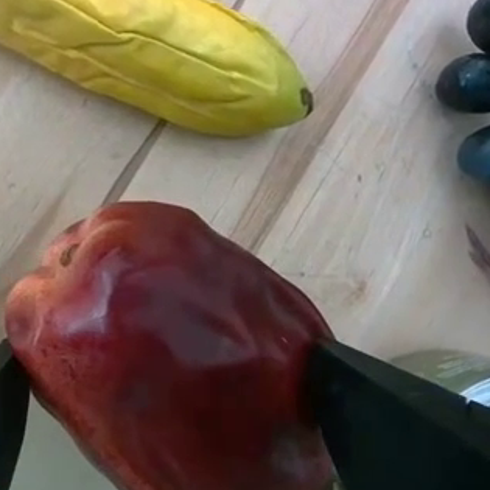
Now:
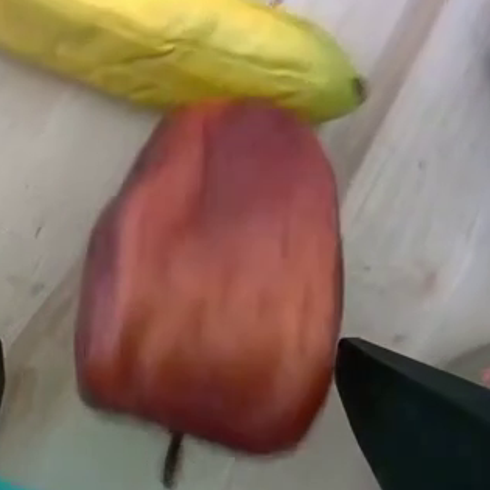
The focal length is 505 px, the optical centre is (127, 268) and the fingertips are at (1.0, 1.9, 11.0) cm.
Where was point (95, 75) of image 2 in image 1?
[50, 57]
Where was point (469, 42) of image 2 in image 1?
[409, 68]
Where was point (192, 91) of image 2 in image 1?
[146, 83]
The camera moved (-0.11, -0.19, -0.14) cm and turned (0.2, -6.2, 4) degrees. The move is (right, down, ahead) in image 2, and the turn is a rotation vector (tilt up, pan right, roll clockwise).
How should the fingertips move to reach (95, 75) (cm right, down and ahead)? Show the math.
Same point in image 1: (50, 57)
Lens distortion: small
With the camera's turn undone = (50, 57) rotated by (-0.2, 6.2, -4) degrees = (91, 65)
Disparity in y = 65 - 75 = -10 px
Pixels from centre = 65 - 268 = -203 px
Depth = (focal length × move down - pixels from centre × move ahead) / disparity = (505 × (-0.19) - (-203) × (-0.14)) / (-10) = (-95.95 - 28.42) / (-10) = -124.37 / (-10) = 12.4 cm
Right of the camera = (x - centre x) × depth / focal length = (95 - 127) × 12.4 / 505 = -0.8 cm
Down from the camera = (y - centre y) × depth / focal length = (75 - 268) × 12.4 / 505 = -4.7 cm
Offset = (right, down, depth) - fingertips = (-0.8, -4.7, 12.4) - (1.0, 1.9, 11.0) = (-1.8, -6.6, 1.4) cm
If I closed now, would that point be between the fingertips? no
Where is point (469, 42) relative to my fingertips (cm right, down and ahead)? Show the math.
Same point in image 1: (409, 68)
Lens distortion: small
With the camera's turn undone = (409, 68) rotated by (-0.2, 6.2, -4) degrees = (469, 34)
Disparity in y = 34 - 42 = -8 px, too small to triangulate
Depth ≈ 14.8 cm
Right of the camera ≈ 10.2 cm
Down from the camera ≈ -6.7 cm
Offset = (right, down, depth) - fingertips = (10.2, -6.7, 14.8) - (1.0, 1.9, 11.0) = (9.2, -8.6, 3.8) cm
If I closed now, would that point be between the fingertips? no
